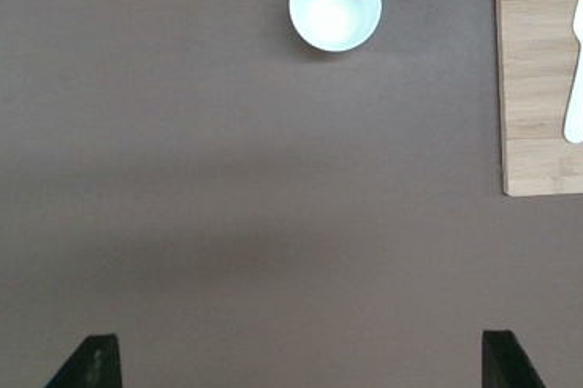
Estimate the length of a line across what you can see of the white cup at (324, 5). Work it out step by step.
Actual span ~ 7.8 cm
Endpoints: (290, 5), (381, 5)
Span in the image = 381 - 290 = 91 px
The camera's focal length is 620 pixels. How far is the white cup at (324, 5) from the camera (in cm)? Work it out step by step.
Distance from the camera = focal length * actual span / span in the image = 620 * 7.8 / 91 = 53.1 cm
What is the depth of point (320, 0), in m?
0.56
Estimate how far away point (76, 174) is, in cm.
59.2
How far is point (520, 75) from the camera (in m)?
0.58
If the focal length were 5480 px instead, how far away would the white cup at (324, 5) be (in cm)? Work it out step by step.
Distance from the camera = focal length * actual span / span in the image = 5480 * 7.8 / 91 = 469.7 cm
